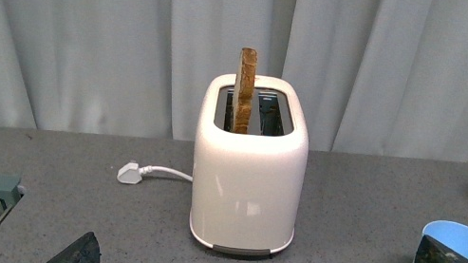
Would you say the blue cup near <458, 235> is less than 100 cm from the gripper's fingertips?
Yep
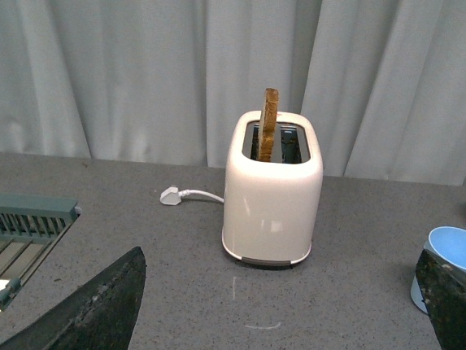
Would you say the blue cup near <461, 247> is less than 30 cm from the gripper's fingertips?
Nope
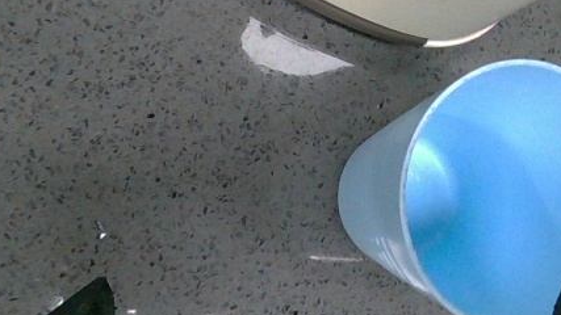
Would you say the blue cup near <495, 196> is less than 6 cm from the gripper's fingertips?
Nope
